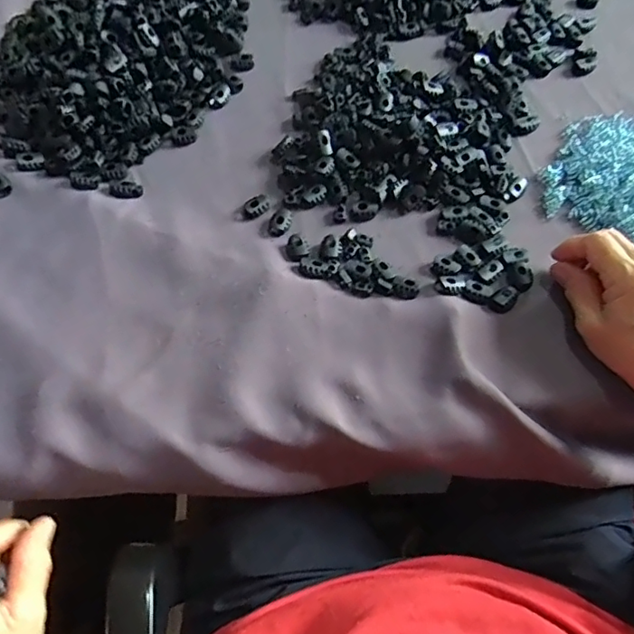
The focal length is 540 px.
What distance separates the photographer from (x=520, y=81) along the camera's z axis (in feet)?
1.779

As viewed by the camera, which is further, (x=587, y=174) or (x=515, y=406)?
(x=587, y=174)

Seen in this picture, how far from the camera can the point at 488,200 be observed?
46.6 centimetres

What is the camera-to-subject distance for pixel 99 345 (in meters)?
0.395

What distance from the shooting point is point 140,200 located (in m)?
0.462

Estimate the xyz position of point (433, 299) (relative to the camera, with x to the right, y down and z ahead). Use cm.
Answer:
(8.9, -1.3, 41.7)

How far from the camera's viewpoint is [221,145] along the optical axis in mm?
497

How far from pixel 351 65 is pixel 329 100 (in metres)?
0.064

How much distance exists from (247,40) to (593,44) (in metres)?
0.353

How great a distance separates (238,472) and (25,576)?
0.143 metres

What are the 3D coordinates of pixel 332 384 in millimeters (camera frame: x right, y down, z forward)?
(11, 49, 386)

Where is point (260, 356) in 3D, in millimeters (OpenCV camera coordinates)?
(-41, 29, 392)

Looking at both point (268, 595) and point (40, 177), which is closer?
point (268, 595)

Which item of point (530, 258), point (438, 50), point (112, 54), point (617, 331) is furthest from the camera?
point (438, 50)

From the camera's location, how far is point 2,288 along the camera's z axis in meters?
0.406

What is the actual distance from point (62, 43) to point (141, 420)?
379 mm

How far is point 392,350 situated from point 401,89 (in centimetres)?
26.7

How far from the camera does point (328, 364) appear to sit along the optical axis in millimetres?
393

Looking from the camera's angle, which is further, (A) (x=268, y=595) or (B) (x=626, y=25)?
(B) (x=626, y=25)

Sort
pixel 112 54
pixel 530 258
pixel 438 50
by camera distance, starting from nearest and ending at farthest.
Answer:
pixel 530 258 → pixel 112 54 → pixel 438 50

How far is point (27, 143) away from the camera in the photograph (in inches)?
18.76

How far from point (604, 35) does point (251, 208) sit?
42.0cm

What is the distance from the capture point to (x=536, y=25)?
0.579 metres
